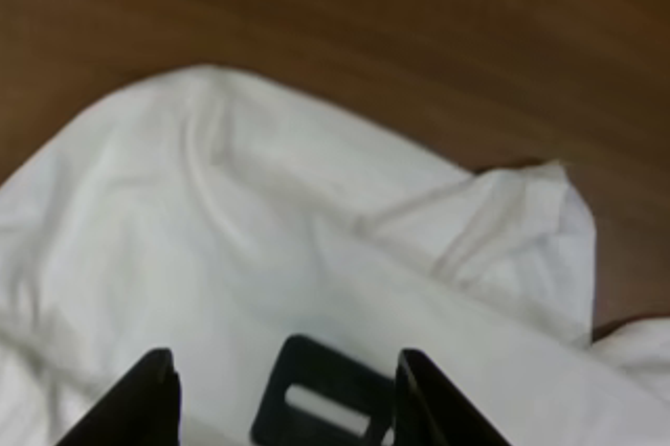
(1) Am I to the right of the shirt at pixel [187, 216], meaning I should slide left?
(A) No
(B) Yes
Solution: (B) Yes
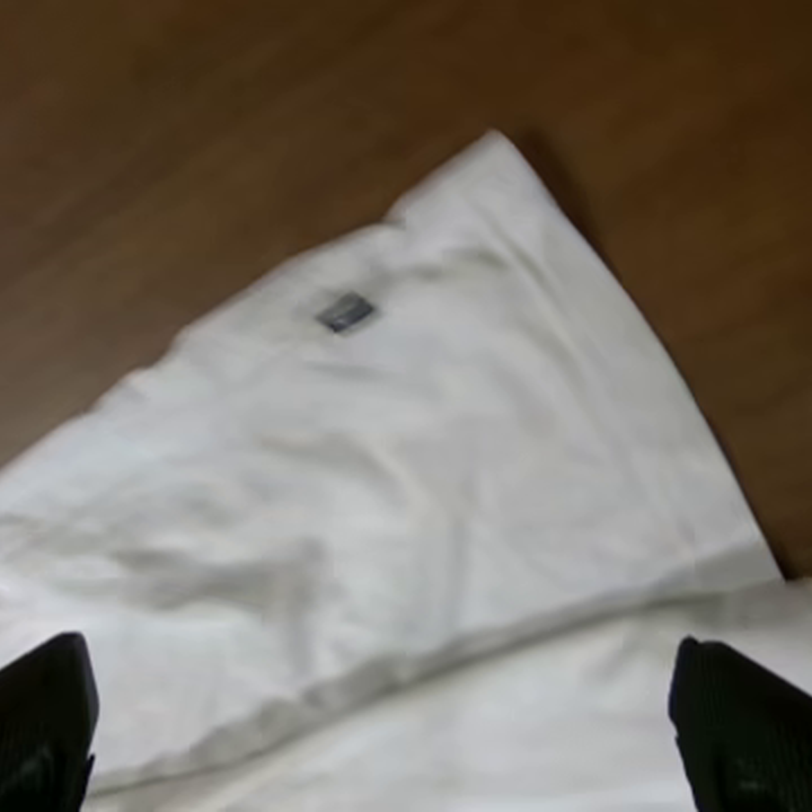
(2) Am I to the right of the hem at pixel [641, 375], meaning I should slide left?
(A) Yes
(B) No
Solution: (B) No
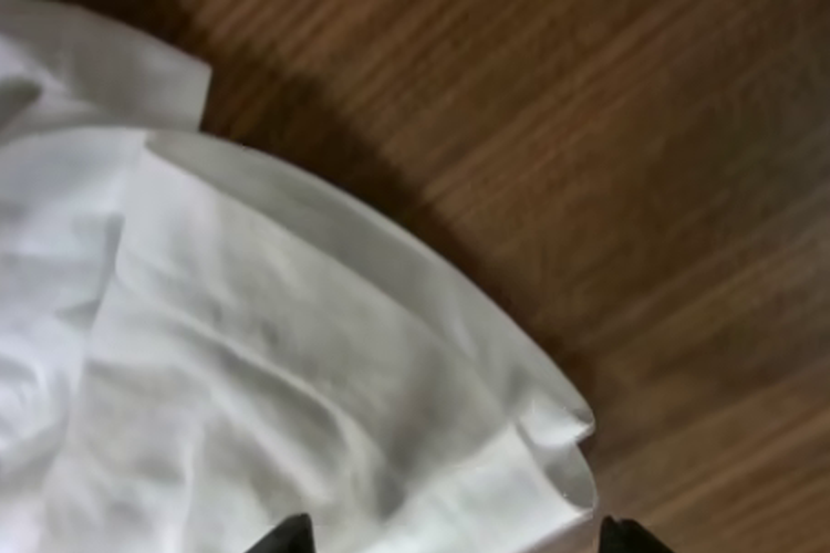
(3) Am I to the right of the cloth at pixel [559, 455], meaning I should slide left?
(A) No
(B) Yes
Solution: (A) No
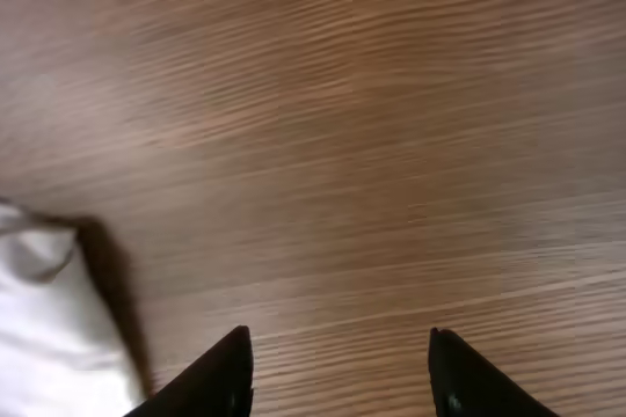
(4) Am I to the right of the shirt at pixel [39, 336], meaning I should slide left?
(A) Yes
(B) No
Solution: (A) Yes
